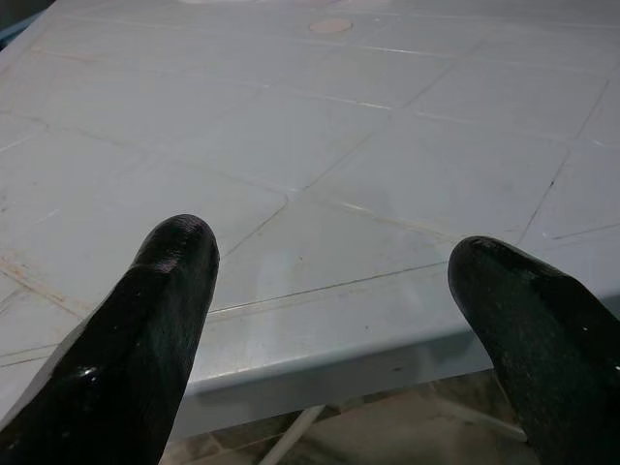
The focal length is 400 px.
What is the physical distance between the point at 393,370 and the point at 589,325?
0.106m

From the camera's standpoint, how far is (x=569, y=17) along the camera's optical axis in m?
0.409

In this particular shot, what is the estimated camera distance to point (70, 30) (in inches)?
20.65

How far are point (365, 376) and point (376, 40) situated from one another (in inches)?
13.88

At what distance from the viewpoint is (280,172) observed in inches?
9.56

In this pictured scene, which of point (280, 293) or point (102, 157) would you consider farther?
point (102, 157)

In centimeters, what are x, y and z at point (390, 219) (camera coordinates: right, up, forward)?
(4.1, 0.8, 20.5)

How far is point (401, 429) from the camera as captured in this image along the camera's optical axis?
83.7 cm

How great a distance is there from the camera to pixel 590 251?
17.8 cm

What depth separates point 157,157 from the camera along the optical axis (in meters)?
0.269

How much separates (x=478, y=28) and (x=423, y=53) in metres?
0.090

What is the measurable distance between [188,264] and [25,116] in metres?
0.356

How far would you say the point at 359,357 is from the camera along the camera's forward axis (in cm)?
15.5

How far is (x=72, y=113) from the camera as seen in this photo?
0.334 meters

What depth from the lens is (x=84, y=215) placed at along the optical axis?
232mm

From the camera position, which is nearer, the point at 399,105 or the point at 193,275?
the point at 193,275

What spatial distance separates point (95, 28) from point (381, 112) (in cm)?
45.4

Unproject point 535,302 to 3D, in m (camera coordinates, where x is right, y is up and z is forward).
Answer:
(0.041, -0.013, 0.072)

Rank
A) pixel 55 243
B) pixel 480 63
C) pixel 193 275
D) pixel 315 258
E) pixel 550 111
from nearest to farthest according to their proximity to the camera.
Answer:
pixel 193 275 < pixel 315 258 < pixel 55 243 < pixel 550 111 < pixel 480 63

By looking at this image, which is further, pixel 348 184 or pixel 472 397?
pixel 472 397

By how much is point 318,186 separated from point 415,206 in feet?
0.186

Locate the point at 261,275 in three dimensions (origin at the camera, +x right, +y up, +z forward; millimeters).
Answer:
(-24, -20, 186)

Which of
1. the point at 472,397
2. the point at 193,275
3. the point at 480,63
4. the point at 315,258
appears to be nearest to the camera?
the point at 193,275
